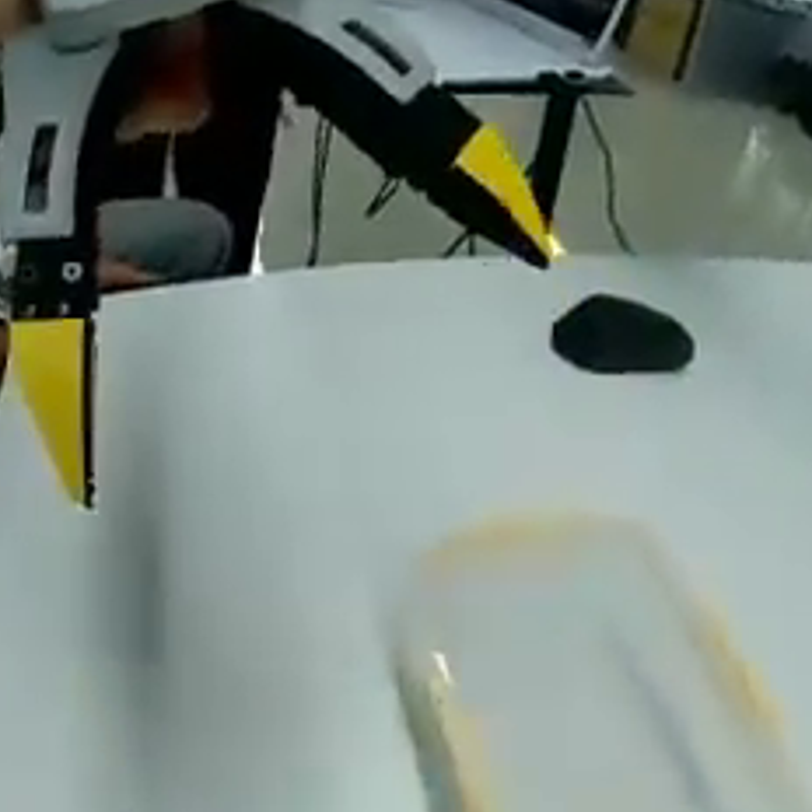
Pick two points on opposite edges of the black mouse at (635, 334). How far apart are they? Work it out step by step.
Actual size: about 9.6 cm
Edges: (554, 334), (687, 334)
Size in pixels = 687 - 554 = 133 px
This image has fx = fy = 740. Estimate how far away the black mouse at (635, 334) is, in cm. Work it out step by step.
Distance from the camera = focal length * actual size / size in pixels = 740 * 9.6 / 133 = 53.4 cm
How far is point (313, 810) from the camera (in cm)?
26.4
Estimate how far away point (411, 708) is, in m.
0.304
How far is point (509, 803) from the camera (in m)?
0.280
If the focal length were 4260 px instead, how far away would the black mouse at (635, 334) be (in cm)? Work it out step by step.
Distance from the camera = focal length * actual size / size in pixels = 4260 * 9.6 / 133 = 307.5 cm
